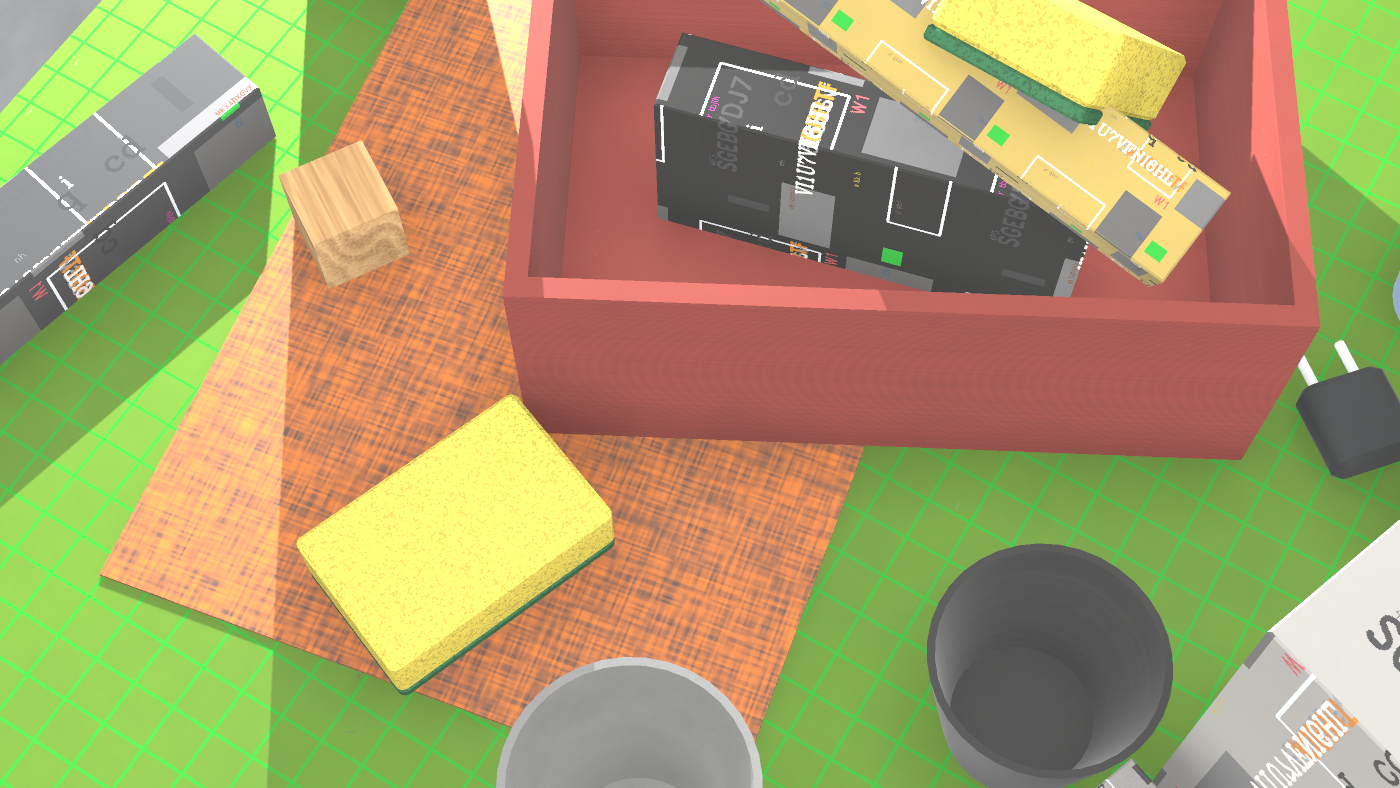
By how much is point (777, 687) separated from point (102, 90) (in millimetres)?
420

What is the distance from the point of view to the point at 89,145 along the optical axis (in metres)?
0.862

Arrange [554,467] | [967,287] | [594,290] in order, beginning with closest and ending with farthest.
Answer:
[594,290], [554,467], [967,287]

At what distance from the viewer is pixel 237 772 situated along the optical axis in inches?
30.78

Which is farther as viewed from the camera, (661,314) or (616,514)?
(616,514)

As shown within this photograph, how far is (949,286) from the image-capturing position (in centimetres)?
85.9

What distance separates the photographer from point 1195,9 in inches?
34.37

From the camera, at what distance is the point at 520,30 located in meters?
0.934

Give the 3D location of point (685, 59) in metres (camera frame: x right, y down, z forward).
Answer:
(-0.006, -0.137, 0.814)

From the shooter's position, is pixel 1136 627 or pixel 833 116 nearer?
pixel 1136 627

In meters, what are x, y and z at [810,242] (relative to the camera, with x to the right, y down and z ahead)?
(0.048, -0.066, 0.862)

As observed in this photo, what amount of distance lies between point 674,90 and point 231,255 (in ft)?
0.722

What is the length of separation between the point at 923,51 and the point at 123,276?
14.60 inches

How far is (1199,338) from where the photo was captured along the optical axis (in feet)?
2.432

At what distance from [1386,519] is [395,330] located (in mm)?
426

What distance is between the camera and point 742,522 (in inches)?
32.50

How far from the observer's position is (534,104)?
772 millimetres

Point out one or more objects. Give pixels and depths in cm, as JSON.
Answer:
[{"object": "cube", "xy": [345, 214], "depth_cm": 84.5}]
